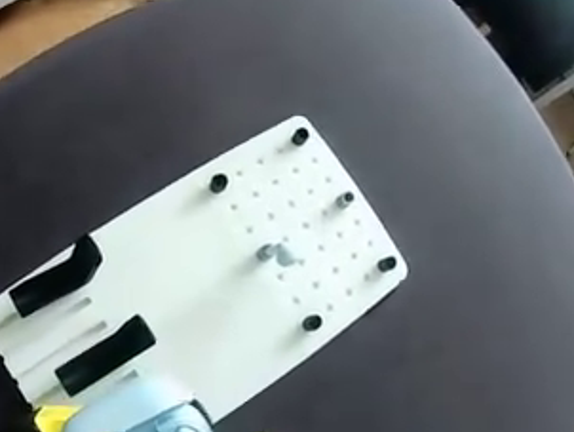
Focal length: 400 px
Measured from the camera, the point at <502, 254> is 15 inches away.
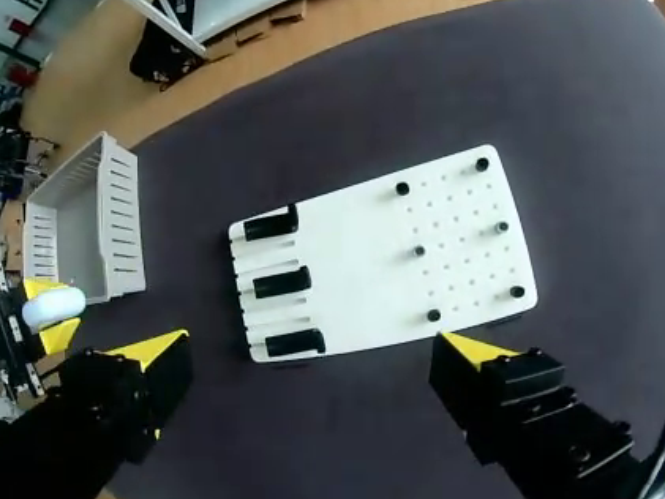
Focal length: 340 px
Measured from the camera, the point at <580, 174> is 10 inches away.
